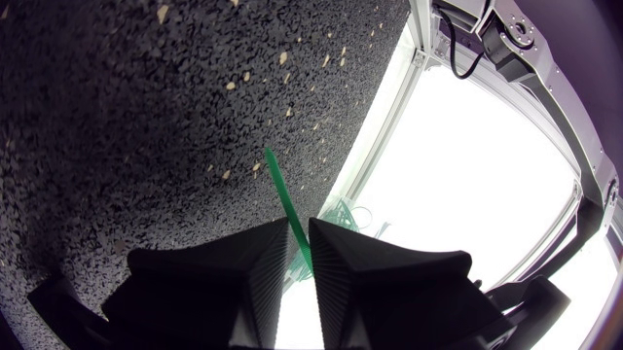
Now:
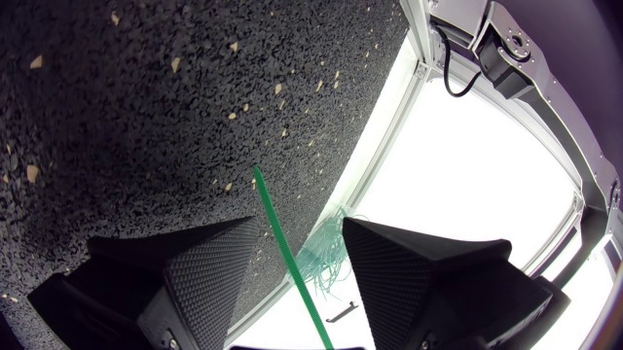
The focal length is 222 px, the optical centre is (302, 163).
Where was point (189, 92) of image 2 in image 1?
[178, 51]
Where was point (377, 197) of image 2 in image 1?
[377, 189]
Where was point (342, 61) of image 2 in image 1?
[348, 36]
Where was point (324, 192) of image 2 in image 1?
[327, 182]
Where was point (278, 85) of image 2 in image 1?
[284, 53]
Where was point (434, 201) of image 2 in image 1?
[435, 191]
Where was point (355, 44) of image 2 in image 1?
[362, 19]
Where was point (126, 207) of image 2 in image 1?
[101, 200]
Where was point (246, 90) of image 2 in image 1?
[248, 55]
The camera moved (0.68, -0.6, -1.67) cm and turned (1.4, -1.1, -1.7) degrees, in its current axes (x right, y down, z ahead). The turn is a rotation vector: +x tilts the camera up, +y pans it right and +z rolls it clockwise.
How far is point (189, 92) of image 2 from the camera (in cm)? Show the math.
In image 1: (178, 51)
Lens distortion: too large to triangulate
Depth by eye ~ 6.5 cm
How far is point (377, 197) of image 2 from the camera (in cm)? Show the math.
In image 1: (377, 189)
Lens distortion: small
With the camera's turn undone = (377, 189) rotated by (-1.4, 1.1, 1.7) degrees = (381, 197)
Shift in x = 381 - 377 = 4 px, too small to triangulate
Depth by eye ~ 71.7 cm
